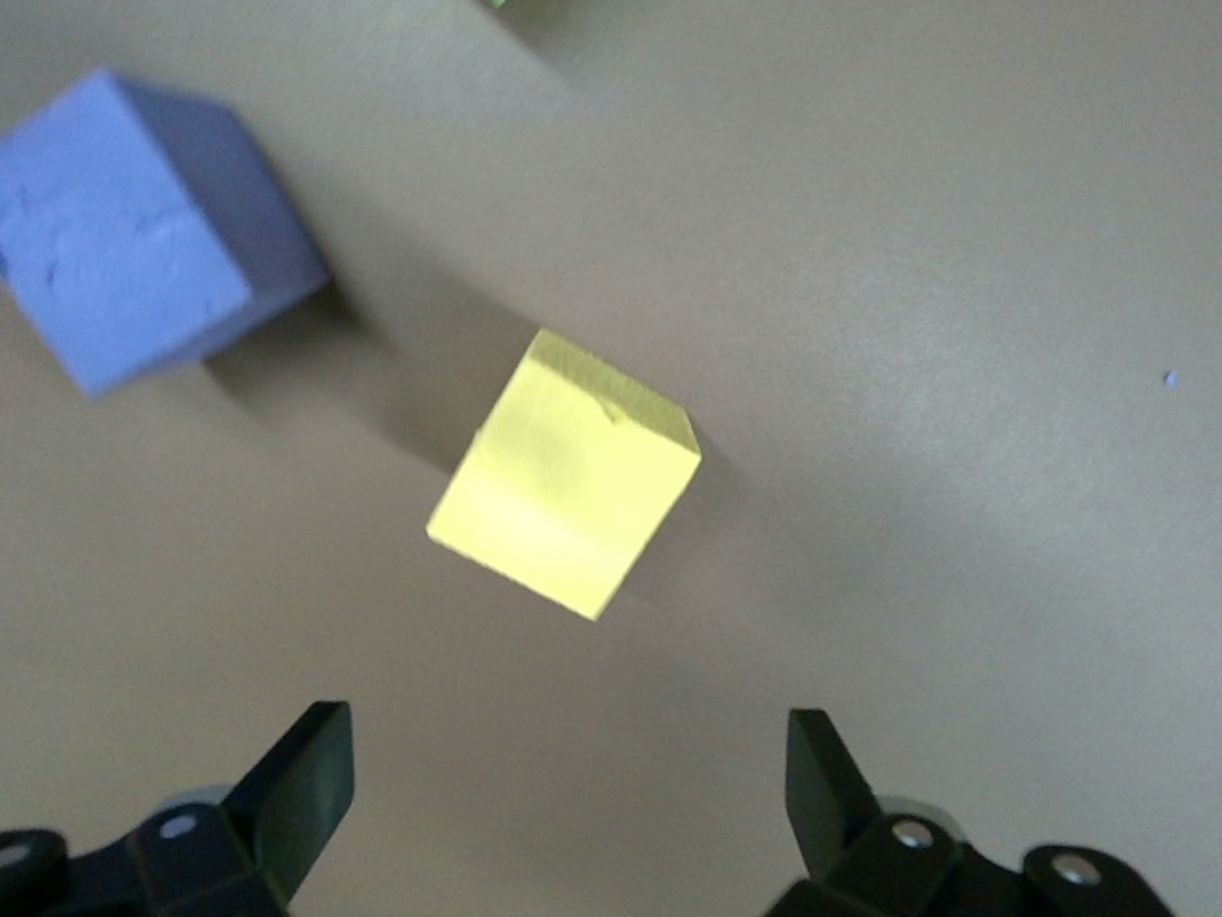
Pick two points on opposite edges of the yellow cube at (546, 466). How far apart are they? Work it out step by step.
True size ≈ 5.9 cm
Edge pixels: (482, 428), (656, 531)
Size in pixels = √((656 - 482)² + (531 - 428)²) = 202 px
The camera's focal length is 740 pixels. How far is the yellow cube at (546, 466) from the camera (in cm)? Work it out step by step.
Distance from the camera = focal length × true size / size in pixels = 740 × 5.9 / 202 = 21.6 cm
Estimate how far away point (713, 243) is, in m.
0.251
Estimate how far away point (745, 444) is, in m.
0.275
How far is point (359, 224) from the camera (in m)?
0.247
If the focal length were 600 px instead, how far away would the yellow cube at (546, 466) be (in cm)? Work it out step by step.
Distance from the camera = focal length × true size / size in pixels = 600 × 5.9 / 202 = 17.5 cm
